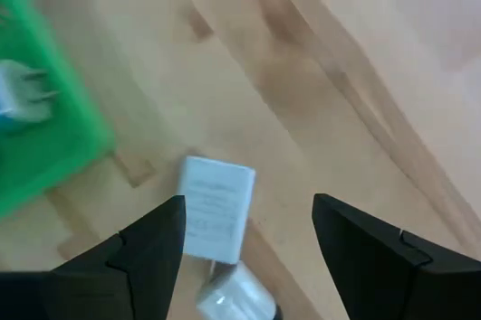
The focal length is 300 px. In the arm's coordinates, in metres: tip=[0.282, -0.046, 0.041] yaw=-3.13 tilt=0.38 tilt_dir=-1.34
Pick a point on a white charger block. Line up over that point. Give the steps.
White charger block: pixel (216, 208)
Where the gripper would land: (255, 195)
Error right in the image ≈ -0.019 m
Error up in the image ≈ -0.004 m
Image right, in the arm's axes = (cos(yaw), sin(yaw)) = (cos(-3.13), sin(-3.13)) = (-1.000, -0.012)
Image up, in the arm's axes = (-sin(yaw), cos(yaw)) = (0.012, -1.000)
Move = error right × image right + error up × image up = -0.019 × (-1.000, -0.012) + (-0.004) × (0.012, -1.000) = (0.019, 0.004) m
Goal = tip + move = (0.282, -0.046) + (0.019, 0.004) = (0.301, -0.042) m
Distance to move = √(0.019² + 0.004²) = 0.019 m
Already lined up (within 0.02 m)? 0.019 < 0.02, so yes
